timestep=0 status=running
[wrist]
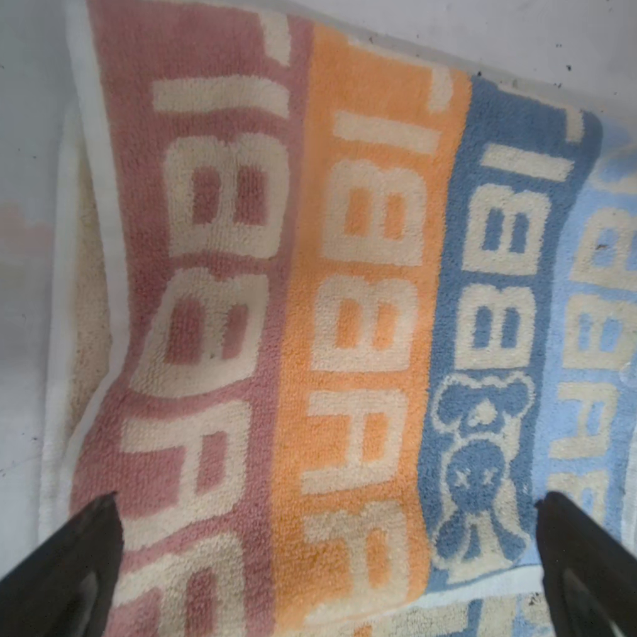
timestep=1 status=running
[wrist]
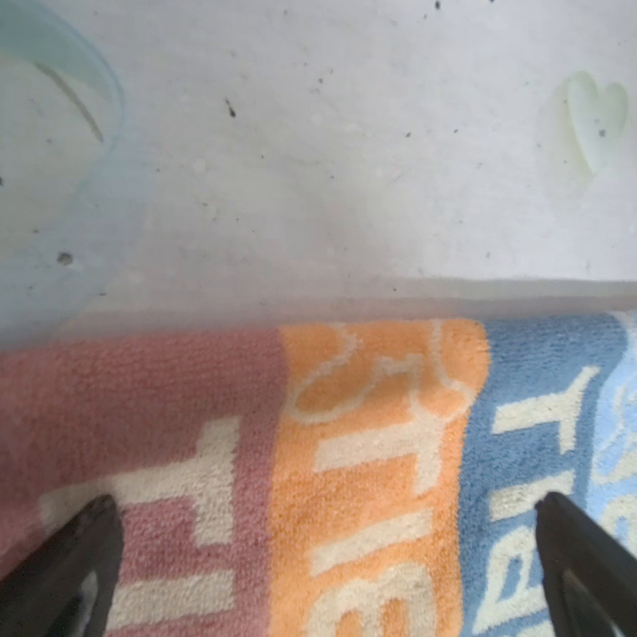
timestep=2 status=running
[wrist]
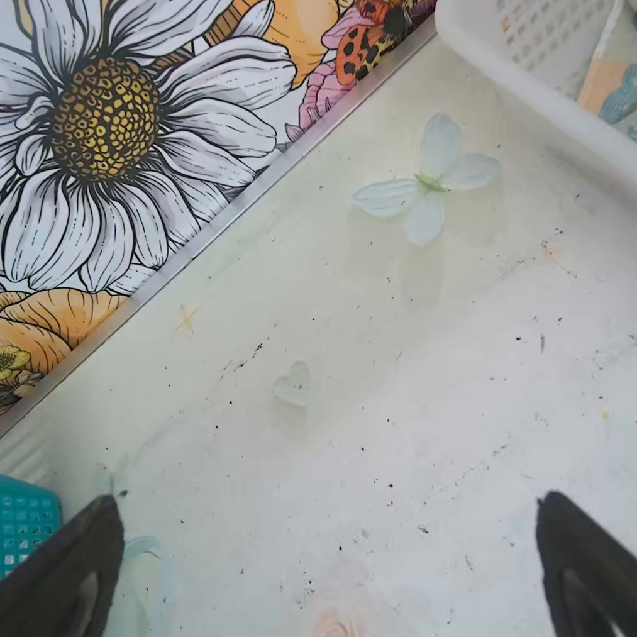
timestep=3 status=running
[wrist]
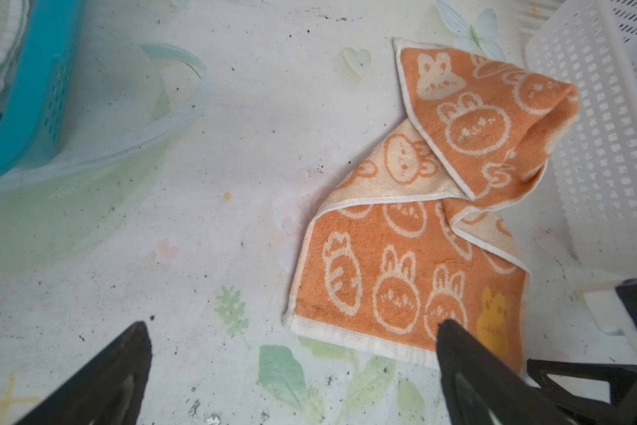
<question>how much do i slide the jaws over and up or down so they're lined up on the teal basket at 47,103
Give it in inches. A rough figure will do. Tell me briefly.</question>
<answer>4 in left and 2 in up.</answer>
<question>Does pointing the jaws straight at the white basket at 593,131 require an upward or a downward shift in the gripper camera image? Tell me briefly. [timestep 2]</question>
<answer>Move the hand up.</answer>
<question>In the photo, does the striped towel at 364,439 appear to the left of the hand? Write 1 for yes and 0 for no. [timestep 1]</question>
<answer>0</answer>
